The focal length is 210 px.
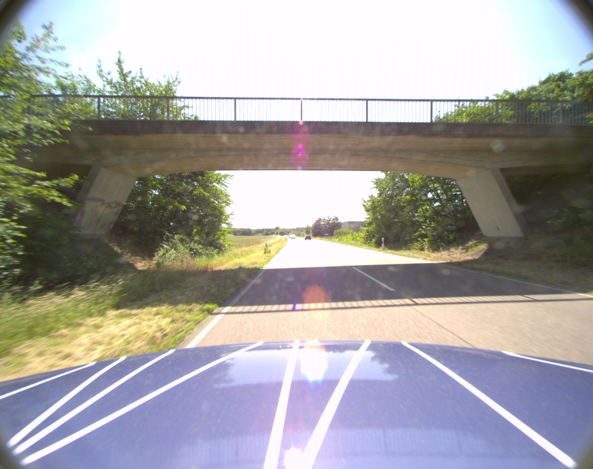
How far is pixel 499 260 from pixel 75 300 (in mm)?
14505

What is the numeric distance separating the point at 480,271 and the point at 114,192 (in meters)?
16.7

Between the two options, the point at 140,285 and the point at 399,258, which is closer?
the point at 140,285

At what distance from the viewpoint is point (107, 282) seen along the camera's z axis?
249 inches

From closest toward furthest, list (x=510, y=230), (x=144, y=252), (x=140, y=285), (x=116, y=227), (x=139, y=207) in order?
(x=140, y=285)
(x=510, y=230)
(x=144, y=252)
(x=116, y=227)
(x=139, y=207)

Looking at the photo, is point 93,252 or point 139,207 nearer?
point 93,252

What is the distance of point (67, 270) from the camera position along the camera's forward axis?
5.70m

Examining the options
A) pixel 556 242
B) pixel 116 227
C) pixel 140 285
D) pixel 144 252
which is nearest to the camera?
pixel 140 285

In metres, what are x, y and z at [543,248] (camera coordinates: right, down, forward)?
(9.89, 0.46, 8.36)

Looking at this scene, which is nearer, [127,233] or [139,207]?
[127,233]

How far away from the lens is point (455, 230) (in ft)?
42.7

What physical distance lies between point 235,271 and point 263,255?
19.7 feet

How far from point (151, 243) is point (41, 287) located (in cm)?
860

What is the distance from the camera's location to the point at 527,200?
481 inches

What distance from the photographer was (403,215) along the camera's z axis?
1905 cm

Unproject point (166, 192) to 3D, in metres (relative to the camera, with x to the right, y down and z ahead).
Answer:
(-10.78, -3.60, 17.08)

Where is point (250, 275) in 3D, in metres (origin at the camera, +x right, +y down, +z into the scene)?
(-1.92, 1.57, 8.52)

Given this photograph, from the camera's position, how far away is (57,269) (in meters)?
5.85

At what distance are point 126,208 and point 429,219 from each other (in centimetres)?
2053

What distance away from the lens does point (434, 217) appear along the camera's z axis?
584 inches

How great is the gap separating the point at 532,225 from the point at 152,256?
65.1 ft

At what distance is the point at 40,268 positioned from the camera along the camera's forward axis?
5657 mm

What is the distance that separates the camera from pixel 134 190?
42.1 ft
